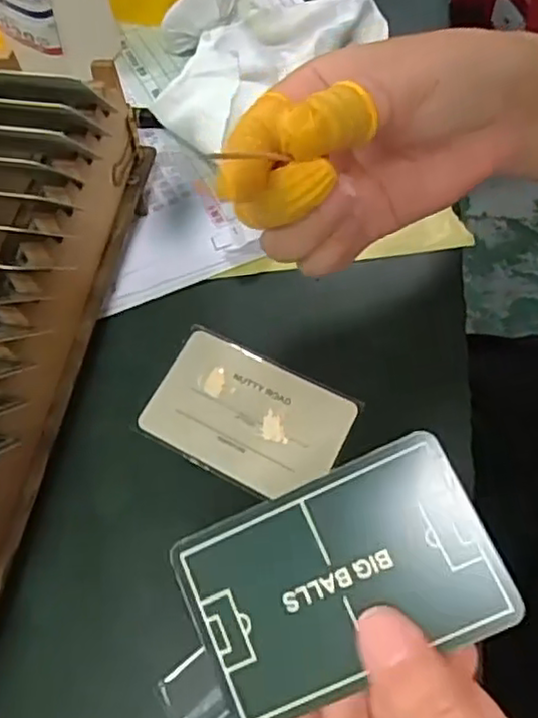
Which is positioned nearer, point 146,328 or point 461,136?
point 461,136

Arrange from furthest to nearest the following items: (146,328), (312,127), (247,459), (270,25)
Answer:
(270,25) > (146,328) > (247,459) > (312,127)

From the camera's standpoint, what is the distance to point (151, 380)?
0.315 meters

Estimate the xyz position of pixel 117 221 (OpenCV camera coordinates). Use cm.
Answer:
(-7.5, -6.8, 32.4)

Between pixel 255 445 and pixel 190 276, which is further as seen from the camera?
pixel 190 276

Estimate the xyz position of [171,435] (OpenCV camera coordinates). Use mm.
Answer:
(-44, 33, 301)

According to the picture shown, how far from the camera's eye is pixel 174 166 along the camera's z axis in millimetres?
361

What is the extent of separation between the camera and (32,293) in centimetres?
29.4

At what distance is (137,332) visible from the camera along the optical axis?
0.324 metres

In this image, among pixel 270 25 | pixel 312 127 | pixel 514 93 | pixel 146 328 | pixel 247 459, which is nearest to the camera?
pixel 312 127

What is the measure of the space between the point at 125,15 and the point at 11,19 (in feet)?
0.260

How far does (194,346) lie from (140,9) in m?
0.231

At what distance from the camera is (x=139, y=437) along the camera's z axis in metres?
0.301

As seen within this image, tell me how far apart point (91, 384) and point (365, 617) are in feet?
0.570

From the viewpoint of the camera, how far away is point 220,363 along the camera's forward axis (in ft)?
1.027

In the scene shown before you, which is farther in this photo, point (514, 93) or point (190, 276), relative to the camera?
point (190, 276)

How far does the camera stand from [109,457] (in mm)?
297

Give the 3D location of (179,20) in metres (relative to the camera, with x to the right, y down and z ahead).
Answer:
(-0.051, -0.193, 0.365)

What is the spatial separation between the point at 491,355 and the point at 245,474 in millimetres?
278

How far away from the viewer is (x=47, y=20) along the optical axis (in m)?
0.338

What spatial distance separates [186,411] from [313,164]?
0.462ft

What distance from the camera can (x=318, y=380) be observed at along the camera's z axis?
0.310m

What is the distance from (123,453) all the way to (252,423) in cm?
5.8
